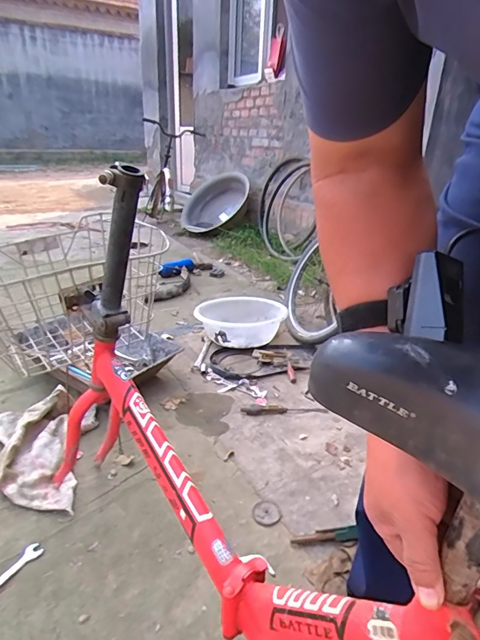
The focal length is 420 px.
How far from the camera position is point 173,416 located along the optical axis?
1128mm

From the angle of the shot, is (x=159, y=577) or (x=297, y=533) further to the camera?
(x=297, y=533)

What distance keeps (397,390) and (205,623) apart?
611 millimetres

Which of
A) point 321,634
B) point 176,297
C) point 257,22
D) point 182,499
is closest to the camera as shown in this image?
point 321,634

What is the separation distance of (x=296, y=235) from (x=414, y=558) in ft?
7.54

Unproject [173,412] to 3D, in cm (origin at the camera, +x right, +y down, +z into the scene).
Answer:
(-18.4, 25.7, 115.3)

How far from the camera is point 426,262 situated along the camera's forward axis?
11.51 inches

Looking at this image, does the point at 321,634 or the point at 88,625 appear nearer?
the point at 321,634

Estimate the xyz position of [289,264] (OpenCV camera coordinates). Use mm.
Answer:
(272, -306, 2293)

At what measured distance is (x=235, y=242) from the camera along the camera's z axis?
2.49 metres

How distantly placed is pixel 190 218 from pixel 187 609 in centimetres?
249.8

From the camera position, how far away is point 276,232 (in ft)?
8.34

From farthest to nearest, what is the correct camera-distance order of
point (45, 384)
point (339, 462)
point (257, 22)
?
point (257, 22), point (45, 384), point (339, 462)

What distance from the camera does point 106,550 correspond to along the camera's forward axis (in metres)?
0.76

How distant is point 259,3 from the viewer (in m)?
2.38

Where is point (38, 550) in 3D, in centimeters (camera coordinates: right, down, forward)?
(-35.7, 41.0, 73.9)

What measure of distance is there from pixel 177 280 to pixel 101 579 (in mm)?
1429

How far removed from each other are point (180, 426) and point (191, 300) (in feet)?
2.89

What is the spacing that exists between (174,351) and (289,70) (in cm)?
192.8

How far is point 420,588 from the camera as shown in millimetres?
289

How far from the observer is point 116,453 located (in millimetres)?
971

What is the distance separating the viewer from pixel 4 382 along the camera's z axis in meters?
1.21

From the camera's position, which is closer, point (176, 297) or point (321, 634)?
point (321, 634)
